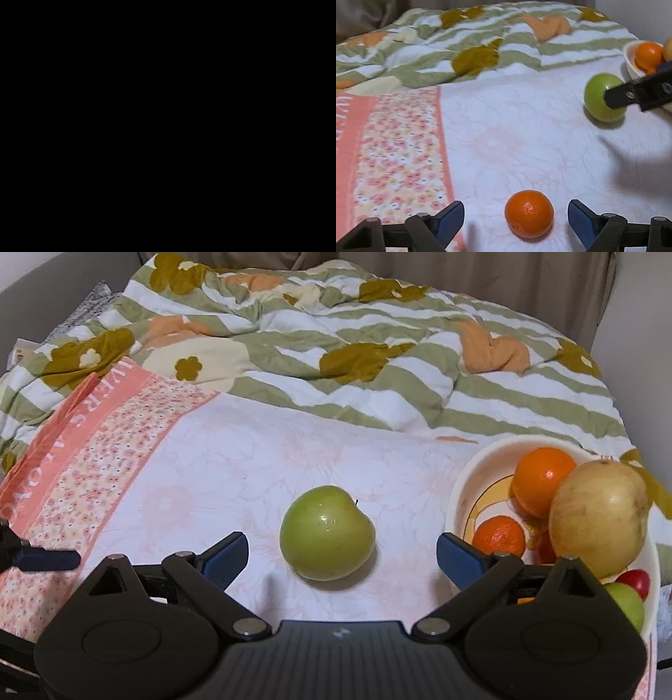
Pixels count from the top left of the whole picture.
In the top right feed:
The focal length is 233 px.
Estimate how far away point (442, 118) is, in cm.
26.1
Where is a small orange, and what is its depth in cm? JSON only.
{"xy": [529, 213], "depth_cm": 15.8}
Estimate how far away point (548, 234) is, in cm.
17.9
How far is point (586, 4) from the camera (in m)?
1.199
